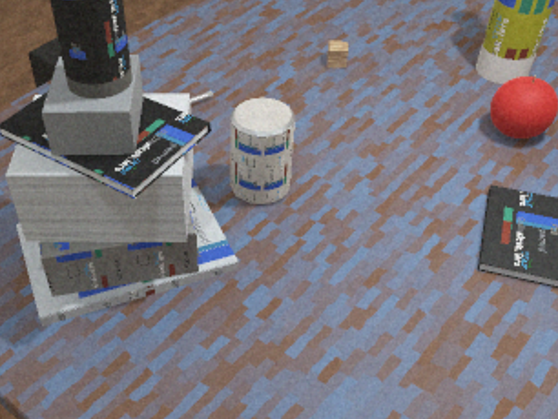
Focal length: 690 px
the can at <261, 150> depth estimate - 796 millimeters
front-most of the box at <93, 117>, the surface at <423, 265> - The box at <93, 117>
the surface at <79, 173> distance from viewpoint - 635 millimeters
the surface at <409, 126> or the surface at <57, 86> farther away - The surface at <409, 126>
spatial distance the can at <261, 150> to the box at <93, 117> - 236 millimeters
viewer distance to the surface at <511, 26> - 1016 millimeters
depth reading for the surface at <551, 119> - 937 millimeters
